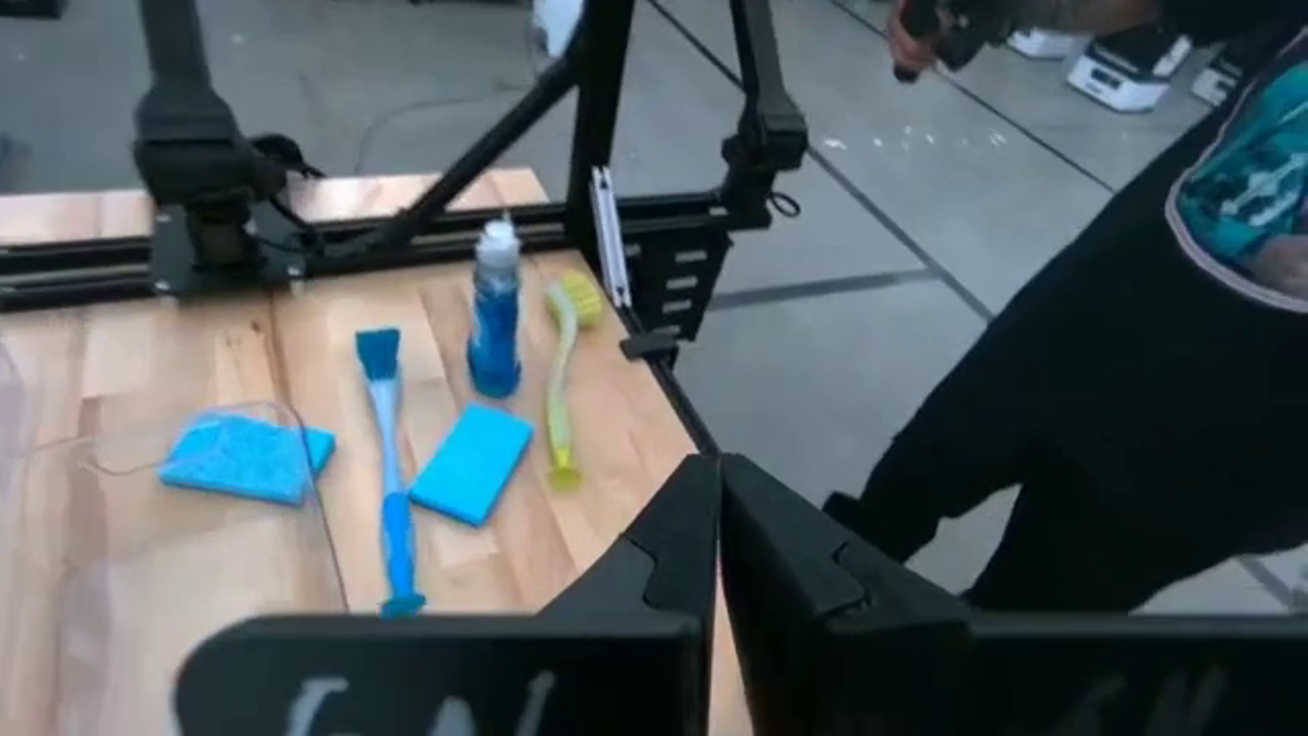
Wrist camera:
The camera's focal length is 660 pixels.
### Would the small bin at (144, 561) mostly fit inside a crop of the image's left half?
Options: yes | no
yes

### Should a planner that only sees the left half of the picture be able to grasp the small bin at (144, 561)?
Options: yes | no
yes

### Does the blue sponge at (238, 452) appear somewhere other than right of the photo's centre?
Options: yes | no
yes

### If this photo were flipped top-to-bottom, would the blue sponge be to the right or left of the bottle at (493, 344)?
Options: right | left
left

